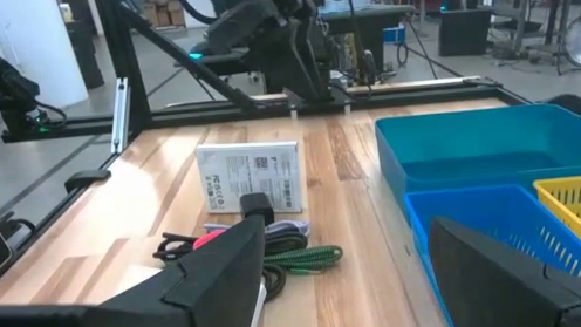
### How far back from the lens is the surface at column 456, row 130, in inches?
20.6 inches

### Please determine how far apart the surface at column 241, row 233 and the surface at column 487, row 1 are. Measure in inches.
184.9 inches

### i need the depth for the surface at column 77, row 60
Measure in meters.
4.157 meters

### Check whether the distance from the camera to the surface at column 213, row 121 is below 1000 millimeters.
Yes

